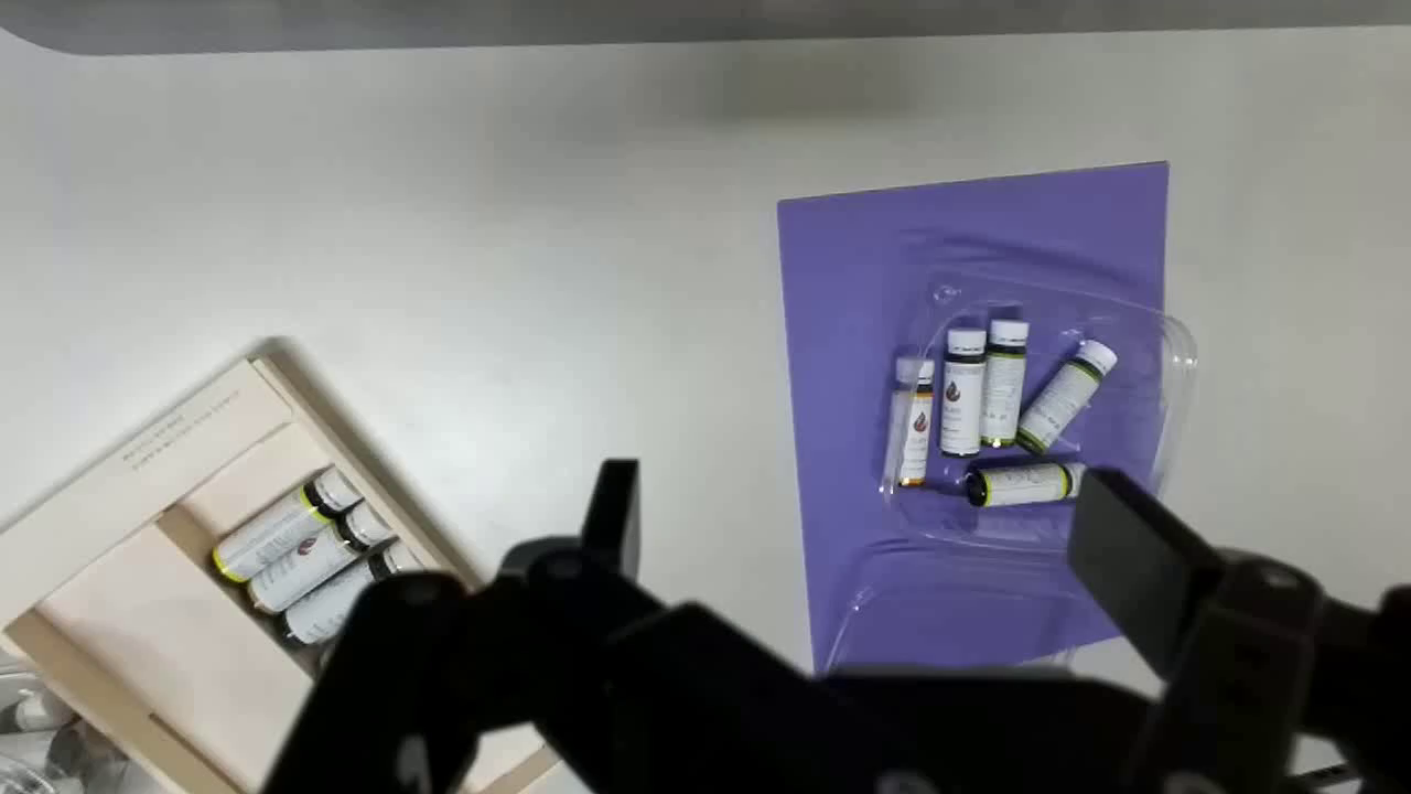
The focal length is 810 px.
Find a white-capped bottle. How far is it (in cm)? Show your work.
Position in the image: (311, 505)
Endpoints: (219, 570), (347, 482)
Size in pixels = √((347 − 219)² + (570 − 482)²) = 155 px
Real size ≈ 7.6 cm
Depth = focal length × real size / size in pixels = 810 × 7.6 / 155 = 39.7 cm
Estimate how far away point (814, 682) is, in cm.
8.6
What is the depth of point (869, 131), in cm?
46.4
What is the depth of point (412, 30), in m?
0.393
